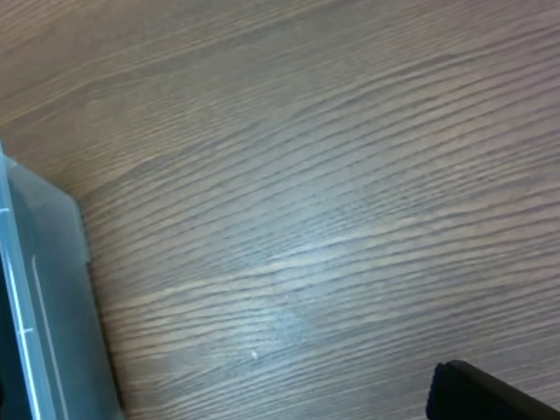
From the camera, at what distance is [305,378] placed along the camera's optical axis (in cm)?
36.9

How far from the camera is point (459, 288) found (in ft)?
1.22

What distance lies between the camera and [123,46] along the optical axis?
0.45m

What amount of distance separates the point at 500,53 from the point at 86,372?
416mm

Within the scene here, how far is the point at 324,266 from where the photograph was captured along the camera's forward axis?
1.263ft

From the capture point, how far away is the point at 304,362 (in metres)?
0.37

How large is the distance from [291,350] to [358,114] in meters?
0.20

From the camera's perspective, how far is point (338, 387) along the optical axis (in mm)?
365

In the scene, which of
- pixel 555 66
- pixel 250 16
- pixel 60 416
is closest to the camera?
pixel 60 416

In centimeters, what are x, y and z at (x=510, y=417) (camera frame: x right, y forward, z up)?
(3.5, 7.5, -3.2)

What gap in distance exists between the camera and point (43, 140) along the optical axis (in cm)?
44.0

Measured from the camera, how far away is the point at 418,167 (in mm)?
393

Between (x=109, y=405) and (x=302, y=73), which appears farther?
(x=302, y=73)

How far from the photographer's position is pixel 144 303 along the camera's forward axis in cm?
39.4

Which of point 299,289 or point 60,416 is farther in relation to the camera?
point 299,289

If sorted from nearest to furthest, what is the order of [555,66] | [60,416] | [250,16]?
[60,416] → [555,66] → [250,16]

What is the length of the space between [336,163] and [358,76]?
0.263 feet

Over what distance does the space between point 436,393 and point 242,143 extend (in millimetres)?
337

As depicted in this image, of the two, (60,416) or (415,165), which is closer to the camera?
(60,416)

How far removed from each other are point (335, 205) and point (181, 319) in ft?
0.53

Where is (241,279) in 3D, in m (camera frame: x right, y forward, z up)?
(-0.033, 0.390, -0.059)

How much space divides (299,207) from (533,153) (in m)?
0.18

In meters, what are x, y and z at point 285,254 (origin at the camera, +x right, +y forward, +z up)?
(0.004, 0.390, -0.037)
